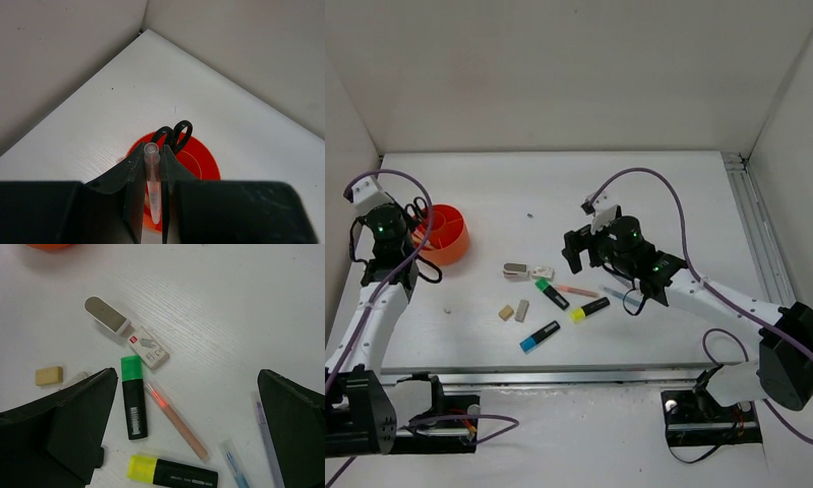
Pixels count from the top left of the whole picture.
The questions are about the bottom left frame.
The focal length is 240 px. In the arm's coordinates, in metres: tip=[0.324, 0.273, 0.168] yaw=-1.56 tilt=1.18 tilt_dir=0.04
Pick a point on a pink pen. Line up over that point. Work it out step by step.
Pink pen: pixel (175, 422)
Where the gripper would land: (197, 398)
Error right in the picture ~ -0.026 m
Error up in the picture ~ -0.030 m
Picture right, in the arm's axes = (cos(yaw), sin(yaw)) = (cos(-1.56), sin(-1.56)) = (0.011, -1.000)
Picture up, in the arm's axes = (-sin(yaw), cos(yaw)) = (1.000, 0.011)
Move = error right * picture right + error up * picture up = -0.026 * (0.011, -1.000) + (-0.030) * (1.000, 0.011) = (-0.030, 0.026) m
Target = tip + move = (0.324, 0.273) + (-0.030, 0.026) = (0.294, 0.299) m
Distance to move = sqrt((-0.030)**2 + 0.026**2) = 0.040 m
Lined up already (within 0.02 m)? 0.040 >= 0.02, so no
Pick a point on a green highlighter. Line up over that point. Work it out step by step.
Green highlighter: pixel (133, 405)
Where the gripper would land: (197, 398)
Error right in the picture ~ -0.079 m
Error up in the picture ~ -0.010 m
Picture right, in the arm's axes = (cos(yaw), sin(yaw)) = (cos(-1.56), sin(-1.56)) = (0.011, -1.000)
Picture up, in the arm's axes = (-sin(yaw), cos(yaw)) = (1.000, 0.011)
Move = error right * picture right + error up * picture up = -0.079 * (0.011, -1.000) + (-0.010) * (1.000, 0.011) = (-0.011, 0.079) m
Target = tip + move = (0.324, 0.273) + (-0.011, 0.079) = (0.313, 0.352) m
Distance to move = sqrt((-0.011)**2 + 0.079**2) = 0.080 m
Lined up already (within 0.02 m)? 0.080 >= 0.02, so no
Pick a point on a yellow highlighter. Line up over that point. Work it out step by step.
Yellow highlighter: pixel (173, 472)
Where the gripper would land: (197, 398)
Error right in the picture ~ -0.028 m
Error up in the picture ~ -0.084 m
Picture right, in the arm's axes = (cos(yaw), sin(yaw)) = (cos(-1.56), sin(-1.56)) = (0.011, -1.000)
Picture up, in the arm's axes = (-sin(yaw), cos(yaw)) = (1.000, 0.011)
Move = error right * picture right + error up * picture up = -0.028 * (0.011, -1.000) + (-0.084) * (1.000, 0.011) = (-0.084, 0.027) m
Target = tip + move = (0.324, 0.273) + (-0.084, 0.027) = (0.240, 0.300) m
Distance to move = sqrt((-0.084)**2 + 0.027**2) = 0.088 m
Lined up already (within 0.02 m)? 0.088 >= 0.02, so no
